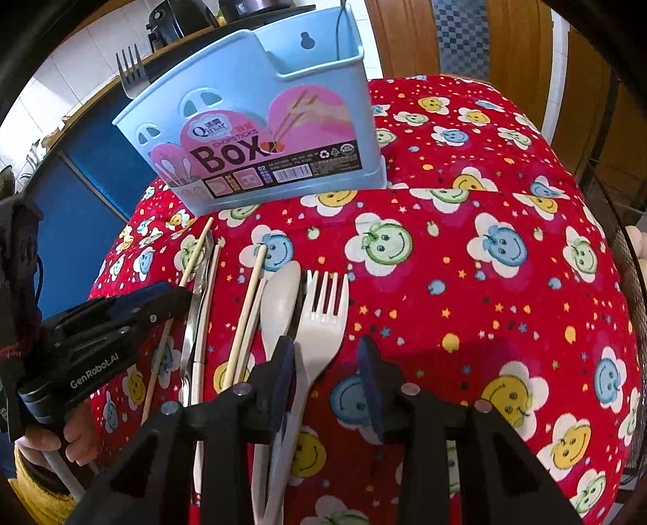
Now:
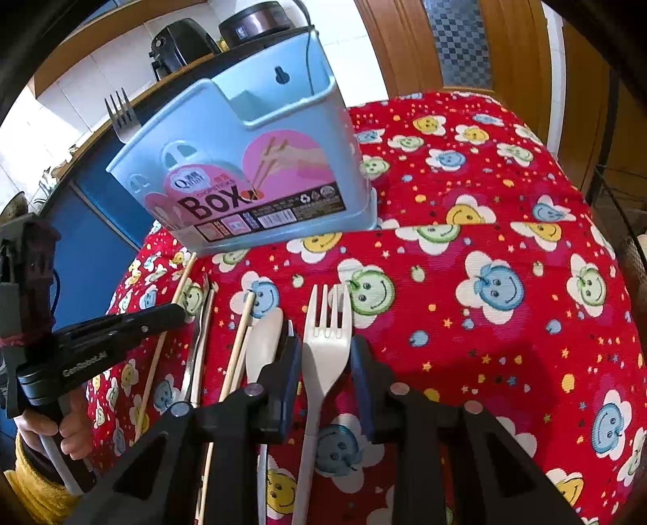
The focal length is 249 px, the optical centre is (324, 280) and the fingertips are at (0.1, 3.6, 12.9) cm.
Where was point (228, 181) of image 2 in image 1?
[250, 131]
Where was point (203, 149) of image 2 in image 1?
[229, 97]
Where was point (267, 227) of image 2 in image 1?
[281, 181]
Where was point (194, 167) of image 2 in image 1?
[218, 113]
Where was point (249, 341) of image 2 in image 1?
[262, 295]
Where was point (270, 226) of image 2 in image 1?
[284, 181]
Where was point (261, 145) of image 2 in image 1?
[290, 98]
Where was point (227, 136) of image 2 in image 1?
[256, 86]
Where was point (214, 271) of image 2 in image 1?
[221, 227]
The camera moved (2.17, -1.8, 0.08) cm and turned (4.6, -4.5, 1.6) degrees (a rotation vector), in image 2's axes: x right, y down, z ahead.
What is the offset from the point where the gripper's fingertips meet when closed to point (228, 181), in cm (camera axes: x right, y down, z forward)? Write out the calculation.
In image 1: (250, 131)
Lens distortion: large, but it has little effect on this depth
Without the rotation = (250, 131) rotated by (-4.6, 4.5, -1.6) degrees = (270, 161)
Disparity in x = 270 - 228 = 42 px
Pixels from centre = 270 - 324 = -54 px
Depth = (focal length × move right - pixels from centre × move ahead) / disparity = (249 × 2.17 - (-54) × 0.08) / 42 = (540.33 - (-4.32)) / 42 = 544.65 / 42 = 13.0 cm
Right of the camera ≈ -5.7 cm
Down from the camera ≈ -5.8 cm
From the fingertips = (right, down, depth) - fingertips = (-5.7, -5.8, 13.0) - (0.1, 3.6, 12.9) = (-5.8, -9.4, 0.1) cm
If I closed now, would that point be between the fingertips? no
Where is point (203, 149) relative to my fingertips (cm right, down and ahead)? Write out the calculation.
In image 1: (229, 97)
Lens distortion: large, but it has little effect on this depth
Without the rotation = (229, 97) rotated by (-4.6, 4.5, -1.6) degrees = (251, 133)
Disparity in x = 251 - 203 = 48 px
Pixels from centre = 251 - 324 = -73 px
Depth = (focal length × move right - pixels from centre × move ahead) / disparity = (249 × 2.17 - (-73) × 0.08) / 48 = (540.33 - (-5.84)) / 48 = 546.17 / 48 = 11.4 cm
Right of the camera ≈ -6.8 cm
Down from the camera ≈ -7.5 cm
From the fingertips = (right, down, depth) - fingertips = (-6.8, -7.5, 11.4) - (0.1, 3.6, 12.9) = (-6.9, -11.1, -1.5) cm
If I closed now, would that point be between the fingertips? no
